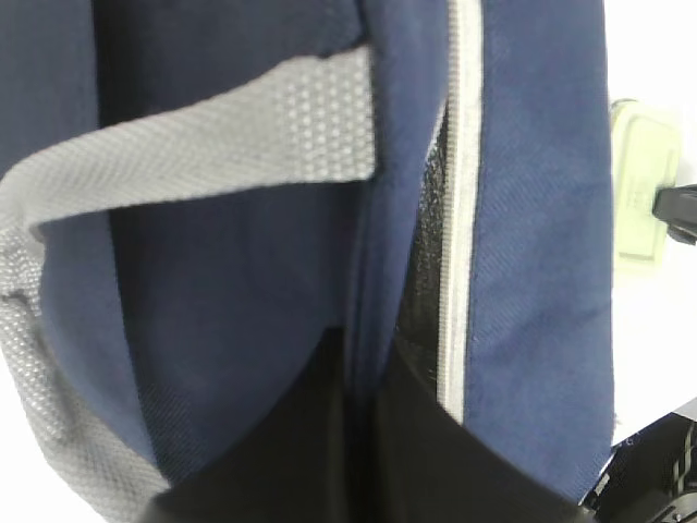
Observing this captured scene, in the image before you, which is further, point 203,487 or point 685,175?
point 685,175

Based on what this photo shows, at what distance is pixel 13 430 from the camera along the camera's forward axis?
26.5cm

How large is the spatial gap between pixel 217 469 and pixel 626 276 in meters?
0.50

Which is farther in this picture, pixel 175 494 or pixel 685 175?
pixel 685 175

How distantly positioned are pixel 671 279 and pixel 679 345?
77 millimetres

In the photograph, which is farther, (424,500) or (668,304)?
(668,304)

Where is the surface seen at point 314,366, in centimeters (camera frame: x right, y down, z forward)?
(-0.6, 2.2, 9.7)

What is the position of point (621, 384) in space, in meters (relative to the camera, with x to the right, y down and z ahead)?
(0.257, 0.132, 0.510)

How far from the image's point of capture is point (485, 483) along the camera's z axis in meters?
0.06

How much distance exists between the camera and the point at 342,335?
11.2cm

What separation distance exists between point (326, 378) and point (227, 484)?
33 mm

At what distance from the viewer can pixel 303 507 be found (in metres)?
0.06

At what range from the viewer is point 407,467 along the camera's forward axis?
6.6 centimetres

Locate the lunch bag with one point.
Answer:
(252, 283)

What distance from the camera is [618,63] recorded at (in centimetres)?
45.2

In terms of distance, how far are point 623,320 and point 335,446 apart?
496mm

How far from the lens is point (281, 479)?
6.2 centimetres

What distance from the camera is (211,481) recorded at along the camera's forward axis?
62 mm
